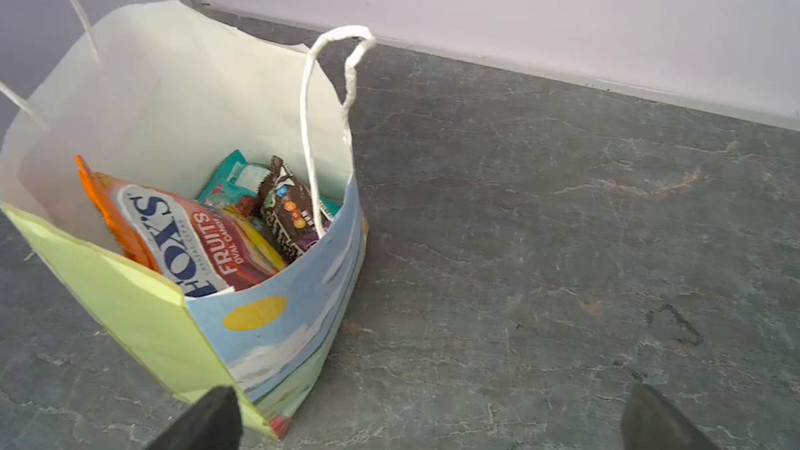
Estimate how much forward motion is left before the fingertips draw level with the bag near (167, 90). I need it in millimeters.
255 millimeters
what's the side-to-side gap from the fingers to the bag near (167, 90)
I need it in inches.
left: 7.8 inches
